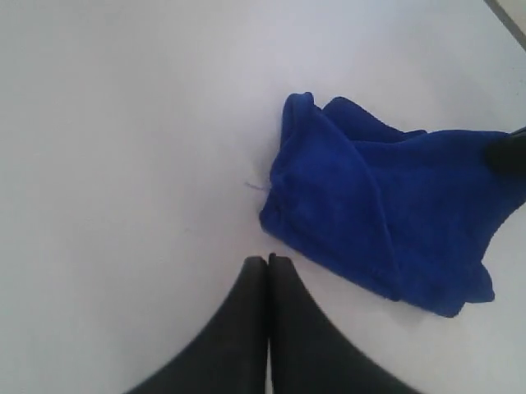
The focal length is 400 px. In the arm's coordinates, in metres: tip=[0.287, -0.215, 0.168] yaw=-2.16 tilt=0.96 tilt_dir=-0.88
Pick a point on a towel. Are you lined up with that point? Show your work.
Towel: at (386, 213)
Spot straight below the gripper: (161, 357)
Offset right in the picture ≈ 0.161 m
Offset up in the picture ≈ 0.112 m
Picture right, in the arm's axes = (cos(yaw), sin(yaw)) = (cos(-2.16), sin(-2.16)) = (-0.556, -0.831)
Picture up, in the arm's axes = (-sin(yaw), cos(yaw)) = (0.831, -0.556)
Move = offset right × picture right + offset up × picture up = 0.161 × (-0.556, -0.831) + 0.112 × (0.831, -0.556) = (0.004, -0.196) m
New position = tip + move = (0.287, -0.215) + (0.004, -0.196) = (0.291, -0.411) m
Length of the move = √(0.004² + (-0.196)²) = 0.196 m
Lined up (within 0.02 m)? 0.196 ≥ 0.02, so no
